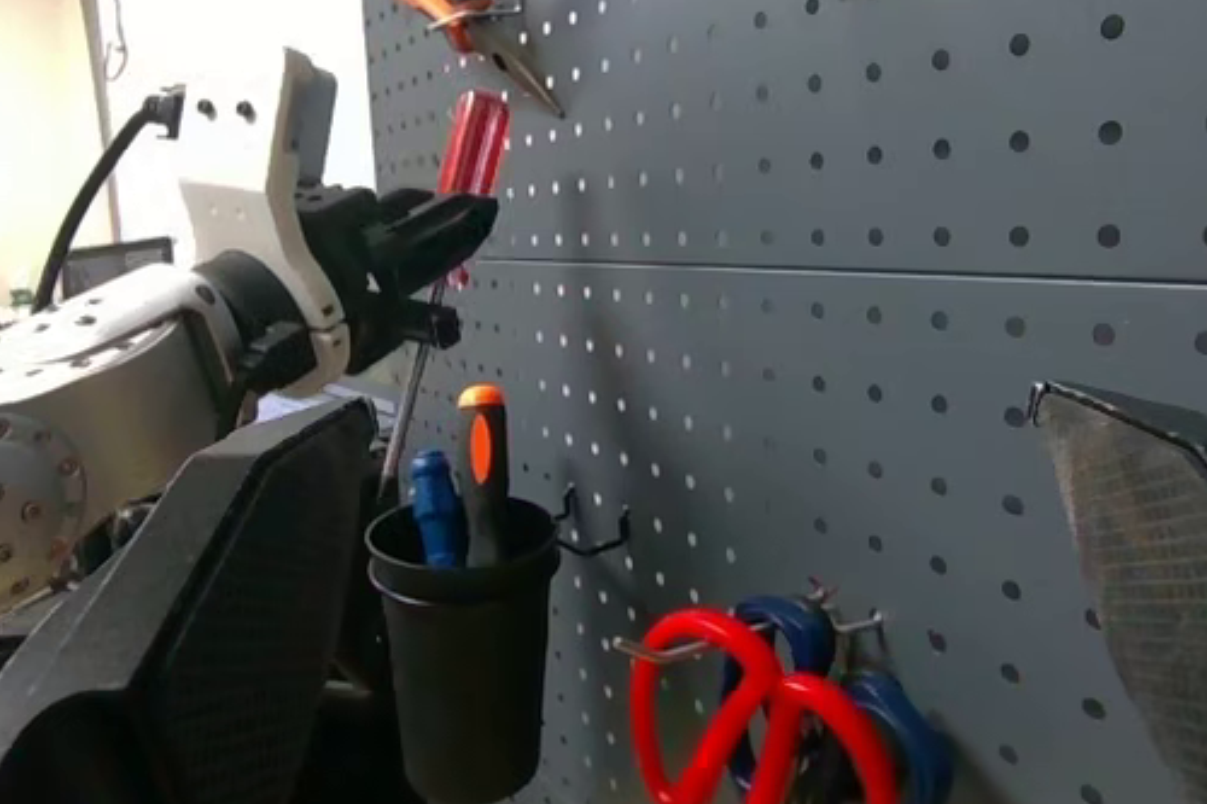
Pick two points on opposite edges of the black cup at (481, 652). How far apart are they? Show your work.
True size ≈ 6.8 cm
Edge pixels: (391, 660), (545, 648)
Apparent size = √((545 - 391)² + (660 - 648)²) = 154 px
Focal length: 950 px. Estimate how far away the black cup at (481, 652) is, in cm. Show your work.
Distance = focal length · true size / apparent size = 950 · 6.8 / 154 = 41.9 cm
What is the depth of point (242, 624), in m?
0.072
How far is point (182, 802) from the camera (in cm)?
6.4
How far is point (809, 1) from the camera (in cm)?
29.1
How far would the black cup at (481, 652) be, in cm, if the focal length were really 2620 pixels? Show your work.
Distance = focal length · true size / apparent size = 2620 · 6.8 / 154 = 115.7 cm
